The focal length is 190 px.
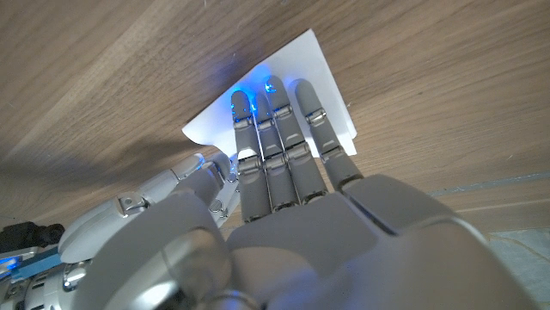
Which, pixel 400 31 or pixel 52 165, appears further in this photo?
pixel 52 165

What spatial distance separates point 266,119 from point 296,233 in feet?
0.262

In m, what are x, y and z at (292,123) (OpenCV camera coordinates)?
(0.014, -0.020, 0.119)

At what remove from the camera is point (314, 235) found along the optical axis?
62 millimetres

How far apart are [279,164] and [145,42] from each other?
4.91 inches

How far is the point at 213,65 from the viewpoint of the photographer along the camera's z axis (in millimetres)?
147

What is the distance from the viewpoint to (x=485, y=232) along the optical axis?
15.98 inches

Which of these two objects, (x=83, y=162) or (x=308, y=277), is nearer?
(x=308, y=277)

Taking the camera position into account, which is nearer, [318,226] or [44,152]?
[318,226]

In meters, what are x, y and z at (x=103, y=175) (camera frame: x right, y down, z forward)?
(-0.243, 0.021, 0.280)

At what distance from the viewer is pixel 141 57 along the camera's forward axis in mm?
144

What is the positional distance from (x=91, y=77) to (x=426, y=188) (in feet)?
1.320

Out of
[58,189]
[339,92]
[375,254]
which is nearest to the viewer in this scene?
[375,254]

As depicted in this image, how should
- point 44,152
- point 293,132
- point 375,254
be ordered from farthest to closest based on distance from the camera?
point 44,152 → point 293,132 → point 375,254

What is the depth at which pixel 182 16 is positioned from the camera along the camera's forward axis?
12.3cm

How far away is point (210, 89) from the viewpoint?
0.163 m

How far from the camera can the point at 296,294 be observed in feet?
0.169

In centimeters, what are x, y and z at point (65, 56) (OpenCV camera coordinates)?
(-15.5, -7.2, 14.6)

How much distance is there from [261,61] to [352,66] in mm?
68

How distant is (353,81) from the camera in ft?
0.500

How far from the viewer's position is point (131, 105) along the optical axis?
17.9cm

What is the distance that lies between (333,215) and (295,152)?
48mm

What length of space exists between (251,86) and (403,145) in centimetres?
17.2
